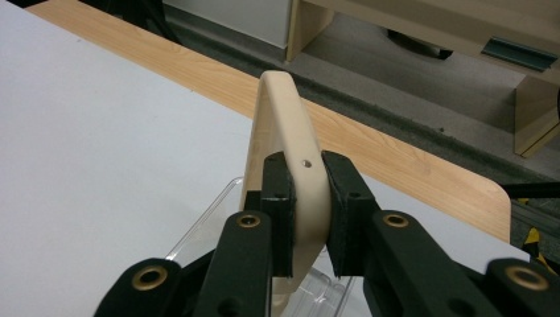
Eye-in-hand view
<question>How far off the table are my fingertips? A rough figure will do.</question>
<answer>approximately 149 mm</answer>
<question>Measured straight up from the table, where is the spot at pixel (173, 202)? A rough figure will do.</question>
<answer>approximately 0 mm</answer>
